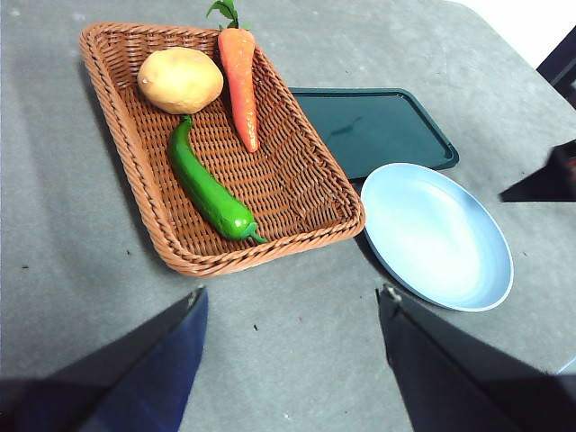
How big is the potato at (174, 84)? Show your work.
Actual size ≈ 7.5 cm
Endpoints: (154, 105), (205, 54)
Apparent size = √((205 - 154)² + (105 - 54)²) = 72 px
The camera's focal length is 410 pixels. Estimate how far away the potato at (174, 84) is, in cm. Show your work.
Distance from the camera = focal length · actual size / apparent size = 410 · 7.5 / 72 = 42.7 cm
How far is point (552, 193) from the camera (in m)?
0.422
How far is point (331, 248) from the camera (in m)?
0.422
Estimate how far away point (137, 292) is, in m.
0.322
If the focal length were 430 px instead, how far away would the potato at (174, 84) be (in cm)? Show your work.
Distance from the camera = focal length · actual size / apparent size = 430 · 7.5 / 72 = 44.8 cm
